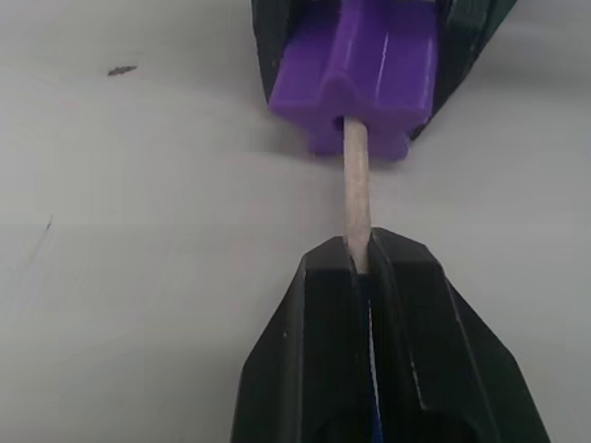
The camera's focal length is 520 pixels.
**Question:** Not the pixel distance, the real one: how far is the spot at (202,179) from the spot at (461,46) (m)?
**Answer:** Around 0.067 m

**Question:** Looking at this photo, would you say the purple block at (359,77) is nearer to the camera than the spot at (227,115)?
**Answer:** Yes

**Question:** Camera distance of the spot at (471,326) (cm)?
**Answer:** Around 6.7 cm

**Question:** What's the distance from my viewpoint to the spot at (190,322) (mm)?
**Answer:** Around 111 mm

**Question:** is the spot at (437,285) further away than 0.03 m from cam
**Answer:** Yes

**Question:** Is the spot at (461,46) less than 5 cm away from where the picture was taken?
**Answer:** No

